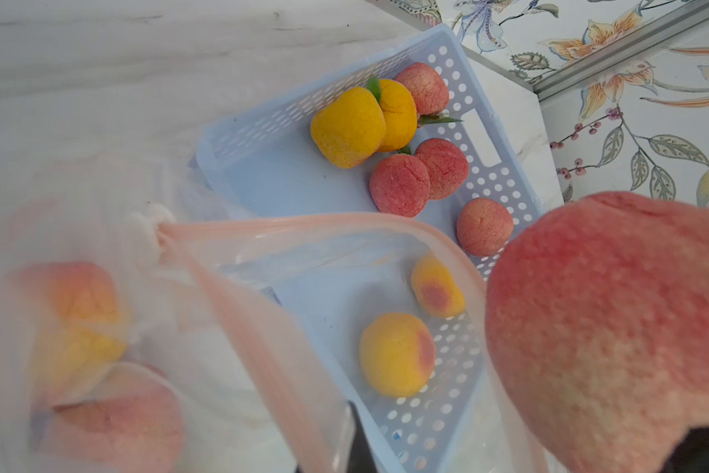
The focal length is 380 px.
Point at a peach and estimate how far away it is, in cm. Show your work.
Pixel: (420, 77)
Edge pixels: (408, 66), (441, 111)
Size in the image = sqrt((441 - 408)**2 + (111 - 66)**2) = 56 px
Physical size ~ 5.5 cm
Distance from the camera = focal length * physical size / size in the image = 380 * 5.5 / 56 = 37.3 cm
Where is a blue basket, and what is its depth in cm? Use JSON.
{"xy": [263, 164], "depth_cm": 31.1}
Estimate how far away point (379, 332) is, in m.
0.30
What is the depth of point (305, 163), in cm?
33.8
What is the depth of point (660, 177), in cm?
65.2
